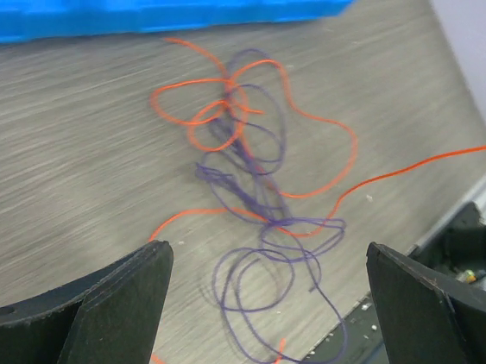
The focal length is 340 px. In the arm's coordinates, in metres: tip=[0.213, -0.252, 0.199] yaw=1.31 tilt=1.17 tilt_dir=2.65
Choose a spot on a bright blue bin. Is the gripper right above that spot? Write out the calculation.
Bright blue bin: at (25, 19)
Where the gripper would land: (171, 269)
Gap right in the image ≈ -0.127 m
Gap up in the image ≈ 0.168 m
Image right, in the arm's axes = (cos(yaw), sin(yaw)) = (cos(1.31), sin(1.31)) = (0.258, 0.966)
Image up, in the arm's axes = (-sin(yaw), cos(yaw)) = (-0.966, 0.258)
Move = gap right · image right + gap up · image up = -0.127 · (0.258, 0.966) + 0.168 · (-0.966, 0.258) = (-0.195, -0.079) m
New position = tip + move = (0.213, -0.252) + (-0.195, -0.079) = (0.018, -0.331) m
Length of the move = √((-0.195)² + (-0.079)²) = 0.210 m
Lined up (within 0.02 m)? 0.210 ≥ 0.02, so no
